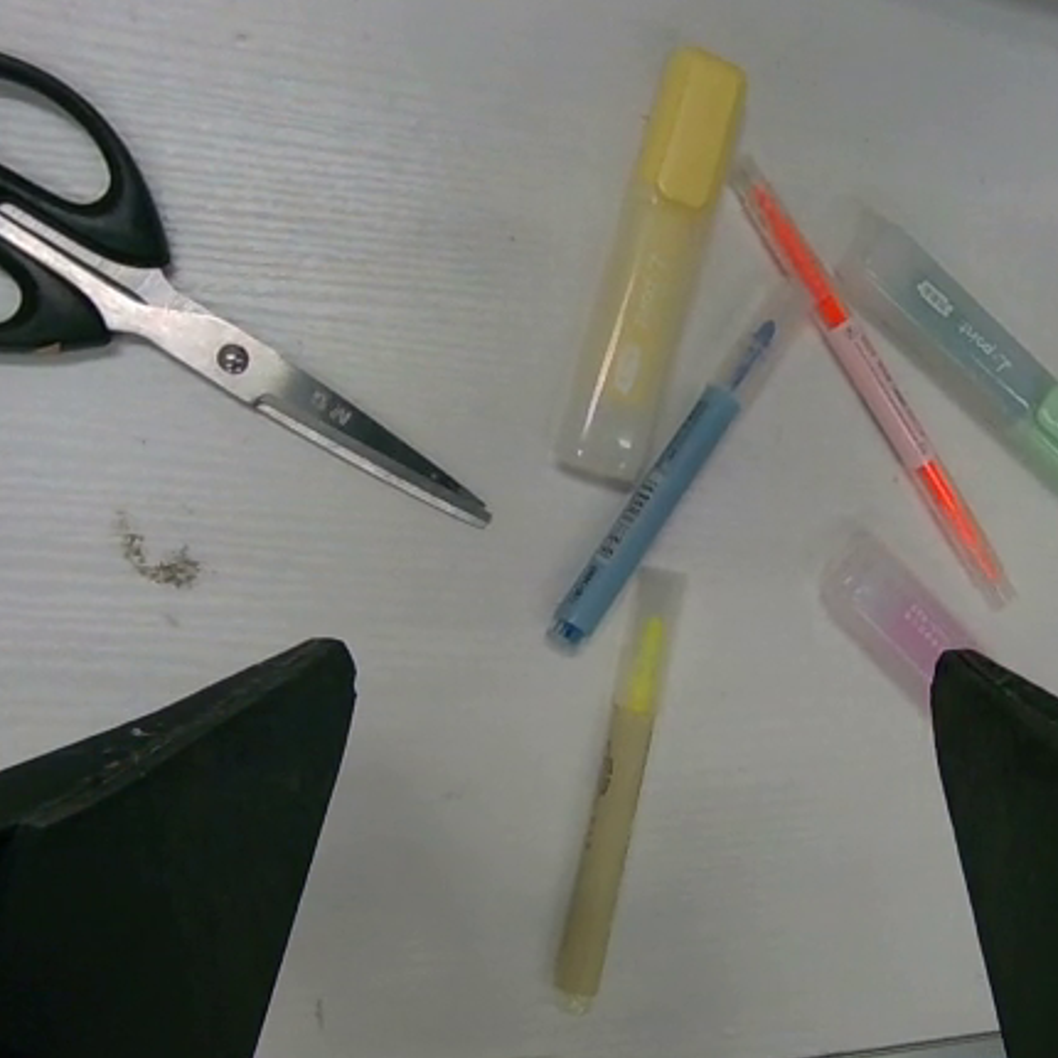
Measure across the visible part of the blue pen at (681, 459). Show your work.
Actual size ≈ 12.1 cm
Opposite edges: (559, 642), (798, 287)
Apparent size = √((798 − 559)² + (642 − 287)²) = 428 px
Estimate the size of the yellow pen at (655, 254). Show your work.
Actual size ≈ 11.5 cm
Opposite edges: (594, 476), (711, 54)
Apparent size = √((711 − 594)² + (476 − 54)²) = 438 px
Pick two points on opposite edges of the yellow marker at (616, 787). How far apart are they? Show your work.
Actual size ≈ 12.0 cm
Opposite edges: (570, 1009), (663, 571)
Apparent size = √((663 − 570)² + (1009 − 571)²) = 448 px
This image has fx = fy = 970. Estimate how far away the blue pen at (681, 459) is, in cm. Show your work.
Depth = focal length × actual size ÷ apparent size = 970 × 12.1 ÷ 428 = 27.4 cm
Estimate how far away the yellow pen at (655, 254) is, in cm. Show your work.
Depth = focal length × actual size ÷ apparent size = 970 × 11.5 ÷ 438 = 25.5 cm
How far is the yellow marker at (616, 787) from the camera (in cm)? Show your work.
Depth = focal length × actual size ÷ apparent size = 970 × 12.0 ÷ 448 = 26.0 cm
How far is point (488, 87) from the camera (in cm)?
24.8
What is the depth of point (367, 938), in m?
0.240
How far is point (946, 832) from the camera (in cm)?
29.3
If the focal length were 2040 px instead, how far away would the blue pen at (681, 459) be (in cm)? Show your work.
Depth = focal length × actual size ÷ apparent size = 2040 × 12.1 ÷ 428 = 57.7 cm
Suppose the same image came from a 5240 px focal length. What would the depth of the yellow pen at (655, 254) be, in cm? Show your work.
Depth = focal length × actual size ÷ apparent size = 5240 × 11.5 ÷ 438 = 137.6 cm
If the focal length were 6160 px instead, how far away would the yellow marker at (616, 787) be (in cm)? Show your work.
Depth = focal length × actual size ÷ apparent size = 6160 × 12.0 ÷ 448 = 165.0 cm
